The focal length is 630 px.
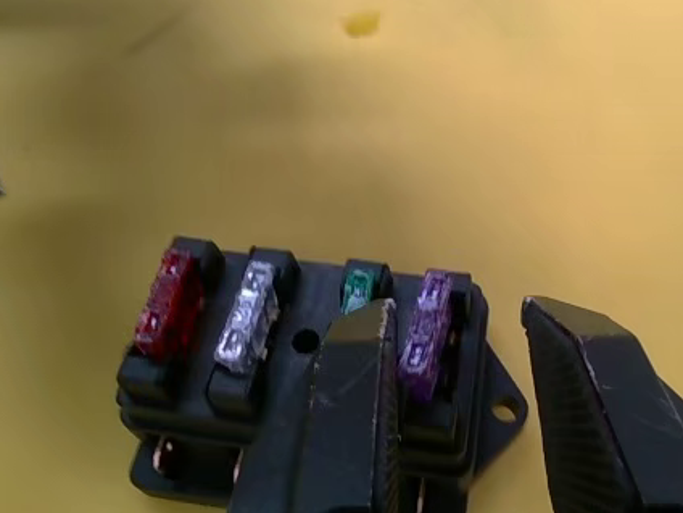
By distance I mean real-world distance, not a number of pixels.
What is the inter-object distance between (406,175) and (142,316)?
0.223 feet

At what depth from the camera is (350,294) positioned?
0.390 ft

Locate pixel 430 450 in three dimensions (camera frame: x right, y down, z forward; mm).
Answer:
(15, 32, 105)

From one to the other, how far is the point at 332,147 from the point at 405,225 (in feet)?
0.09

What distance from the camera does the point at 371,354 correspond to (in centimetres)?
8.0

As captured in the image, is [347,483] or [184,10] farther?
[184,10]

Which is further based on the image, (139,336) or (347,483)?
(139,336)

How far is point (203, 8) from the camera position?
18.1cm

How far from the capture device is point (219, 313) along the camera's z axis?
0.12m

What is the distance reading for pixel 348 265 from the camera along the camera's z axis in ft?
0.40

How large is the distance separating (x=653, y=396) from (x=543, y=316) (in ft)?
0.09

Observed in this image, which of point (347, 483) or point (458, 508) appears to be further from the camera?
point (458, 508)

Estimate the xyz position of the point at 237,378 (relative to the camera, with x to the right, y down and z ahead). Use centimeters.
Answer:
(-1.7, 2.0, 10.9)

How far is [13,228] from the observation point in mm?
145

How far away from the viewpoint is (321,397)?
0.07 m

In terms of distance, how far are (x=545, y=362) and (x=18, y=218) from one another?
0.381 feet

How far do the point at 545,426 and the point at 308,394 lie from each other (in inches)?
1.55

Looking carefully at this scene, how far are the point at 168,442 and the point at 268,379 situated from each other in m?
0.02

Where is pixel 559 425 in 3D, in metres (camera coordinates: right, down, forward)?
(0.028, 0.022, 0.080)

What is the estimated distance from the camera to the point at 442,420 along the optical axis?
0.10 meters

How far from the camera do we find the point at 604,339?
0.07 metres

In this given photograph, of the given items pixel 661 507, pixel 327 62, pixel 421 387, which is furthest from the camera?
pixel 327 62

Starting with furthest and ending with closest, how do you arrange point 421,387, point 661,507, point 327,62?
point 327,62 > point 421,387 > point 661,507
